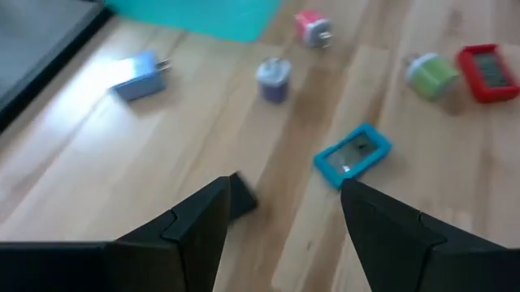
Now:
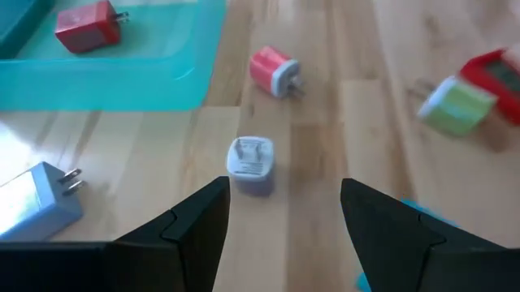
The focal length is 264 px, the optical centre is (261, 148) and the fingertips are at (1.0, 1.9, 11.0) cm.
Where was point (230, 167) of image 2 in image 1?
[258, 73]
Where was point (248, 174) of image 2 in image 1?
[269, 79]
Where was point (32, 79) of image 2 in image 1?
out of view
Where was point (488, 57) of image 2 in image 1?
[480, 48]
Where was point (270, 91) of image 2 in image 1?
[302, 38]
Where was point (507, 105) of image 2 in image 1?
[475, 85]
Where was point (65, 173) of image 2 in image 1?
[160, 61]
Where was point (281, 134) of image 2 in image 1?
[301, 70]
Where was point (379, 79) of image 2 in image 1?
[389, 50]
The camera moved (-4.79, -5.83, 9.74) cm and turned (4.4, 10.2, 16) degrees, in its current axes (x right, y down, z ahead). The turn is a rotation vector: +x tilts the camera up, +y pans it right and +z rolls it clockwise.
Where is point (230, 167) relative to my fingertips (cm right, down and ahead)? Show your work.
Same point in image 1: (258, 73)
Lens distortion: small
Corrected for the turn = (258, 73) rotated by (-4.4, -10.2, -16) degrees = (193, 103)
Parallax in y = 103 - 167 = -64 px
Pixels from centre = 103 - 148 = -45 px
Depth = (focal length * move down - pixels from centre * move ahead) / parallax = (264 * (-5.83) - (-45) * 9.74) / (-64) = (-1539.12 - (-438.3)) / (-64) = -1100.82 / (-64) = 17.2 cm
Right of the camera = (x - centre x) * depth / focal length = (230 - 261) * 17.2 / 264 = -2.0 cm
Down from the camera = (y - centre y) * depth / focal length = (167 - 148) * 17.2 / 264 = 1.2 cm
Offset = (right, down, depth) - fingertips = (-2.0, 1.2, 17.2) - (1.0, 1.9, 11.0) = (-3.0, -0.7, 6.2) cm
Would closing now pinch that exact spot? no
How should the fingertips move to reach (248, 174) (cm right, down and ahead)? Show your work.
Same point in image 1: (269, 79)
Lens distortion: small
Corrected for the turn = (269, 79) rotated by (-4.4, -10.2, -16) degrees = (206, 106)
Parallax in y = 106 - 174 = -68 px
Pixels from centre = 106 - 148 = -42 px
Depth = (focal length * move down - pixels from centre * move ahead) / parallax = (264 * (-5.83) - (-42) * 9.74) / (-68) = (-1539.12 - (-409.08)) / (-68) = -1130.04 / (-68) = 16.6 cm
Right of the camera = (x - centre x) * depth / focal length = (248 - 261) * 16.6 / 264 = -0.8 cm
Down from the camera = (y - centre y) * depth / focal length = (174 - 148) * 16.6 / 264 = 1.6 cm
Offset = (right, down, depth) - fingertips = (-0.8, 1.6, 16.6) - (1.0, 1.9, 11.0) = (-1.8, -0.3, 5.6) cm
Would closing now pinch that exact spot? no
